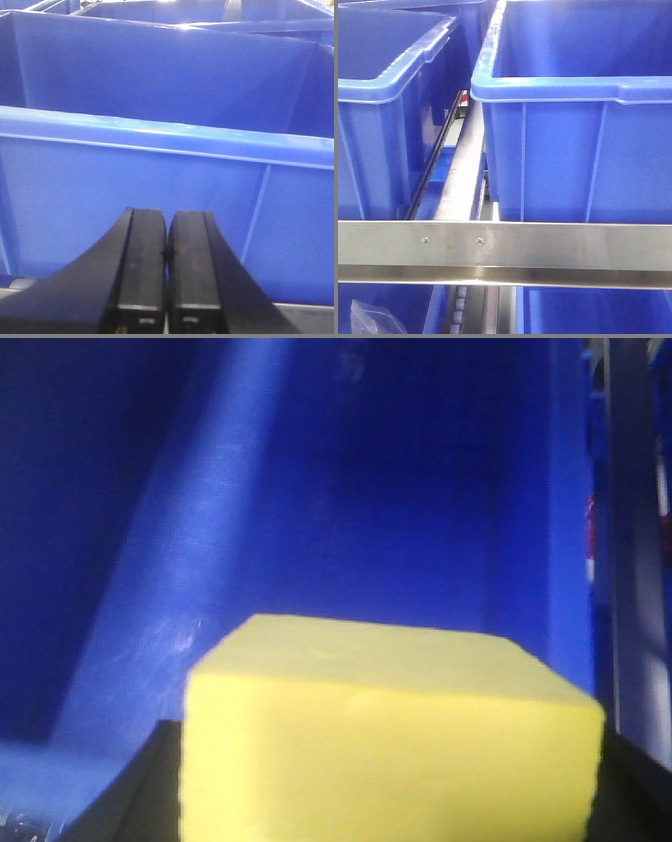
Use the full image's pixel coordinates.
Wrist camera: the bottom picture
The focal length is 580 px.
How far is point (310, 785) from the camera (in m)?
0.073
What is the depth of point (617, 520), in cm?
42.5
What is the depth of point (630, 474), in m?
0.443
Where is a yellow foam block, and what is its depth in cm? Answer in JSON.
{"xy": [387, 772], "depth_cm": 7.4}
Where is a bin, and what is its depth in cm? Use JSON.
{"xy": [352, 491], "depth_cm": 47.0}
